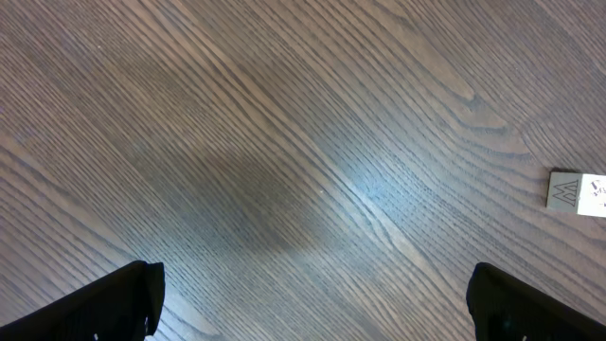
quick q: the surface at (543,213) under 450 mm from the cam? Yes.
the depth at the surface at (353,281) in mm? About 249 mm.
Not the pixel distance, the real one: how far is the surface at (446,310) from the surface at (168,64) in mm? About 300 mm.
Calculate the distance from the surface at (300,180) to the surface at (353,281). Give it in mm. About 93 mm.
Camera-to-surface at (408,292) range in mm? About 252 mm.
